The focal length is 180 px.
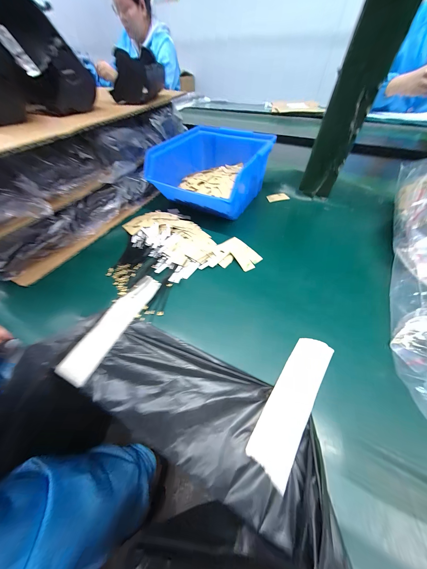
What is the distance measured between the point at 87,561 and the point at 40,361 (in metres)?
0.221

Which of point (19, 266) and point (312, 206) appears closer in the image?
point (19, 266)

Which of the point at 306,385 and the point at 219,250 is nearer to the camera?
the point at 306,385

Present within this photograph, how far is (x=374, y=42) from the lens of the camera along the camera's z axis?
155 mm

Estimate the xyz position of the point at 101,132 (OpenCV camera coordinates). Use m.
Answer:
(-0.116, -0.157, 0.185)

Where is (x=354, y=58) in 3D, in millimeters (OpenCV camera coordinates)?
(135, -216, 172)

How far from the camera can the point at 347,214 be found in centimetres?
24.8

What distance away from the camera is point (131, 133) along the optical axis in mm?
208

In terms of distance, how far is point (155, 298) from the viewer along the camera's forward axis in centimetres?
16.2

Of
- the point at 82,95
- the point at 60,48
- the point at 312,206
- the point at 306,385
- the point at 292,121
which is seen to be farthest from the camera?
the point at 292,121

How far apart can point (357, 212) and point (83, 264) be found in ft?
1.229

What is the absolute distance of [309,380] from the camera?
0.395ft

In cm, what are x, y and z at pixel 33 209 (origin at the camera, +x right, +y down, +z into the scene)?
(-15.7, -6.5, 15.7)

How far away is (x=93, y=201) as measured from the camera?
0.212 metres

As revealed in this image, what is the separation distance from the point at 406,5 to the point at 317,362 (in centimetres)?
26.8

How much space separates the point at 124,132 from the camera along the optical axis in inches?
7.95

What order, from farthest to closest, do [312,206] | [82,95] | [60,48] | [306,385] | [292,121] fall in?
1. [292,121]
2. [312,206]
3. [82,95]
4. [60,48]
5. [306,385]

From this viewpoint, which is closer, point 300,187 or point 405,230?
point 405,230

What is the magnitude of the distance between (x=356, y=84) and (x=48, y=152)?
0.990ft

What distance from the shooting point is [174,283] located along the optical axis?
17.5 centimetres

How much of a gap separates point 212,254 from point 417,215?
0.206m

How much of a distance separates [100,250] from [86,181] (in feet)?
0.267

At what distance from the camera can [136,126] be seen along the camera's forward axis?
208mm
